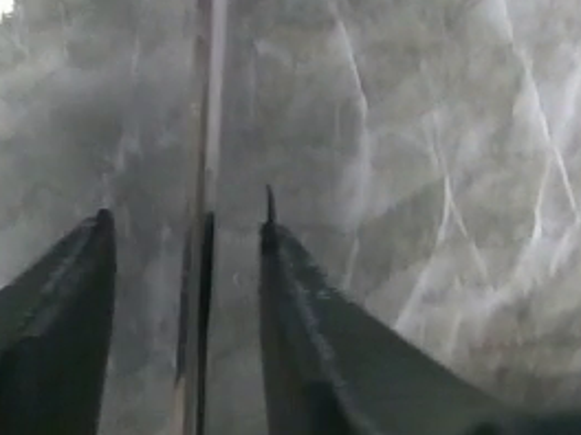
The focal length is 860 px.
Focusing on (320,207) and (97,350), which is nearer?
(97,350)

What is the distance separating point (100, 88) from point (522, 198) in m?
0.087

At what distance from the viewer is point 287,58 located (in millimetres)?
161

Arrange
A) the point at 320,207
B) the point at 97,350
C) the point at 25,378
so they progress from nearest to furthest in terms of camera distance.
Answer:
1. the point at 25,378
2. the point at 97,350
3. the point at 320,207

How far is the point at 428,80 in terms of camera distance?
16.8cm

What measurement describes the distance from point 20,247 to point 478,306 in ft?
0.304

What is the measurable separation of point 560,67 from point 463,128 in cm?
2.3

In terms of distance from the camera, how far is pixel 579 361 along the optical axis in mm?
191

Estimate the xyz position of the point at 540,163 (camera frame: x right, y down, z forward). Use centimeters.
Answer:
(5.0, -1.1, 17.8)

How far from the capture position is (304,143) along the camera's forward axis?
6.53 inches

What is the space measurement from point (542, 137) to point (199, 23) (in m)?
0.073

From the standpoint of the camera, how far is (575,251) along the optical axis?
0.185m

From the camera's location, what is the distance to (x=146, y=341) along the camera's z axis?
16.9 centimetres

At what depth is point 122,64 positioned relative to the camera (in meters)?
0.154

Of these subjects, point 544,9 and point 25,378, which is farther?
point 544,9

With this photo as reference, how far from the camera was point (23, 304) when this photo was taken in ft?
0.330

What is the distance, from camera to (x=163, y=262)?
16.5 cm

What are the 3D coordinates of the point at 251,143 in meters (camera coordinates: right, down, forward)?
(-0.007, -0.014, 0.163)

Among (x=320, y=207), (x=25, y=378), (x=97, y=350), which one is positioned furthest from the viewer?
(x=320, y=207)

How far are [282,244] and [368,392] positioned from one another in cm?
5.1

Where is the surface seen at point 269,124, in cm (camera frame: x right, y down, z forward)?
(-0.4, -1.8, 16.3)

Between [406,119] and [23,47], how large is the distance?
7.4cm
